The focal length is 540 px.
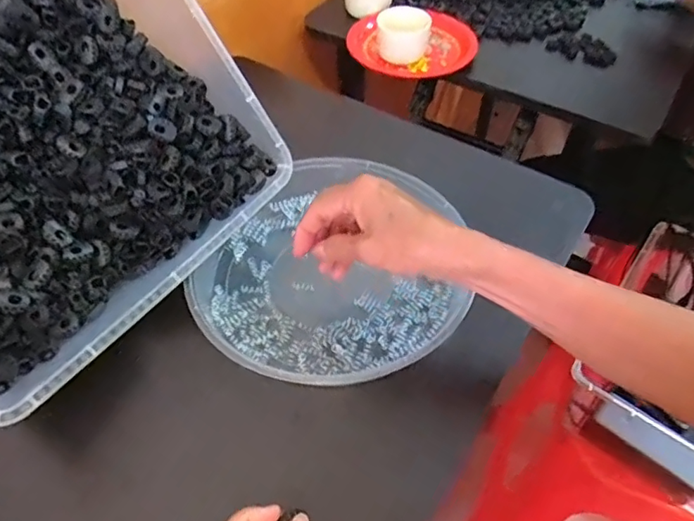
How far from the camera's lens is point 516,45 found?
30.04 inches

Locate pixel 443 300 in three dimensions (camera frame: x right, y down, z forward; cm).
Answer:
(8.0, 3.4, 45.2)

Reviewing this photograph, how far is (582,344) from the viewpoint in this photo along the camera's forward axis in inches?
14.30

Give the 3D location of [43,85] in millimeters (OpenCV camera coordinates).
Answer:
(-231, -133, 414)

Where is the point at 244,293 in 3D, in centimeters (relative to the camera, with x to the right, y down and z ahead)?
(-8.7, 2.8, 46.2)

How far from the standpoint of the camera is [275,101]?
673 millimetres

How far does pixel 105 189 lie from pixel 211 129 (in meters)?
0.10

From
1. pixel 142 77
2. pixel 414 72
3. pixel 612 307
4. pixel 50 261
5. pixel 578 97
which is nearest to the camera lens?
pixel 612 307

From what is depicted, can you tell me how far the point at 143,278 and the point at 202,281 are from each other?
0.199 feet

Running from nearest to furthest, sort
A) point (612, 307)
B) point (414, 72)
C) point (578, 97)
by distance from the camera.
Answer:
point (612, 307) < point (414, 72) < point (578, 97)

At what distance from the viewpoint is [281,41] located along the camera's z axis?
79.9 cm

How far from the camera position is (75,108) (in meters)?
0.42

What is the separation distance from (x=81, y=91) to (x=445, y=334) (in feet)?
1.10

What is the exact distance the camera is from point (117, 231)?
1.378ft

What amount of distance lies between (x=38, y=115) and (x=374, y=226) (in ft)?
0.88

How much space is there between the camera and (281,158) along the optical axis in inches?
18.54

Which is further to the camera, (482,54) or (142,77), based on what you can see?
(482,54)

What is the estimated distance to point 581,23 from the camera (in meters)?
0.78

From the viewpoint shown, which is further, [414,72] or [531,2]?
[531,2]

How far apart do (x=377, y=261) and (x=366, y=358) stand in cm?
8.9

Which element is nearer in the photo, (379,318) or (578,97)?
(379,318)

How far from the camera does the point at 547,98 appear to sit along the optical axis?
0.80 metres

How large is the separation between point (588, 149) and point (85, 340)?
30.98 inches
